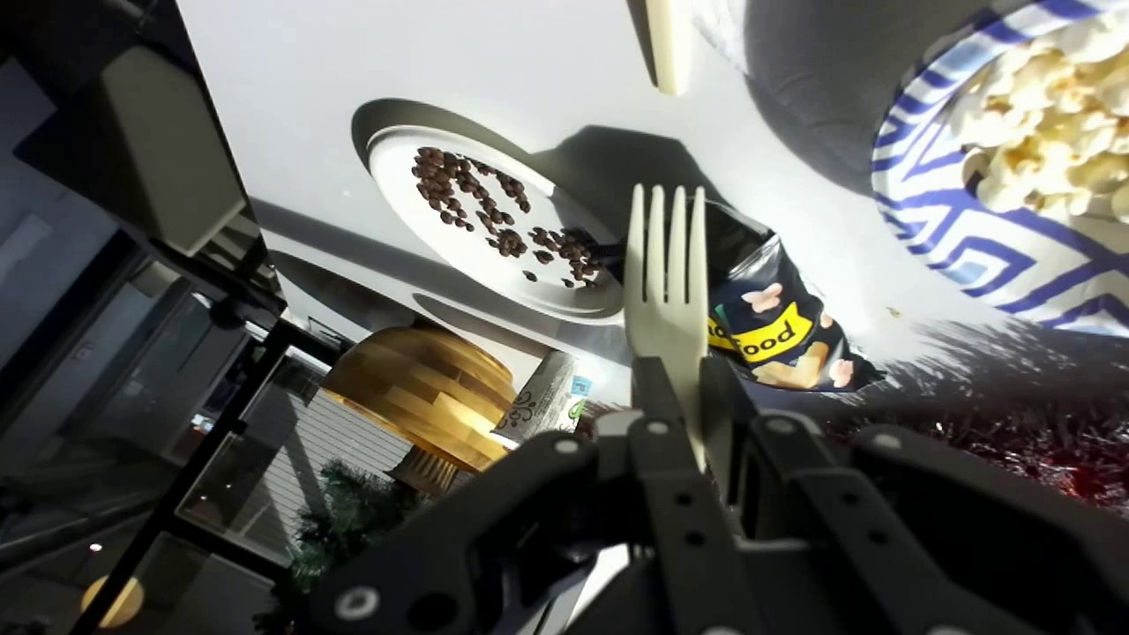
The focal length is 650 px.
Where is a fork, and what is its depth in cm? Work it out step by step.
Pixel: (664, 294)
Endpoints: (625, 326), (706, 326)
Span in the image = 706 - 625 = 81 px
Actual span ~ 2.2 cm
Depth = focal length * actual span / span in the image = 650 * 2.2 / 81 = 17.7 cm
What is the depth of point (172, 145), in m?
1.450
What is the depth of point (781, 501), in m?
0.109
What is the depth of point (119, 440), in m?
4.336
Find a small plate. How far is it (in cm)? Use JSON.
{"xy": [589, 305], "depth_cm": 50.9}
